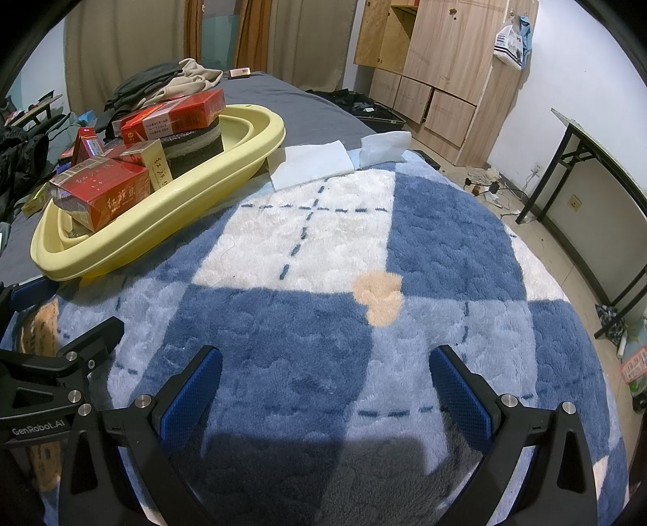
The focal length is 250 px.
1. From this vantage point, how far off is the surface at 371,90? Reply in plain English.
The distance between the lens and the surface at 371,90 is 65.0 inches.
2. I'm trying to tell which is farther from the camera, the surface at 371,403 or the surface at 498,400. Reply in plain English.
Of the surface at 371,403 and the surface at 498,400, the one farther from the camera is the surface at 371,403.
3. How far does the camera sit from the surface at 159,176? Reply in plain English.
The estimated depth of the surface at 159,176 from the camera is 5.7 inches.
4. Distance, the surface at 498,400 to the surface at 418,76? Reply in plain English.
The straight-line distance between the surface at 498,400 and the surface at 418,76 is 75.2 inches.
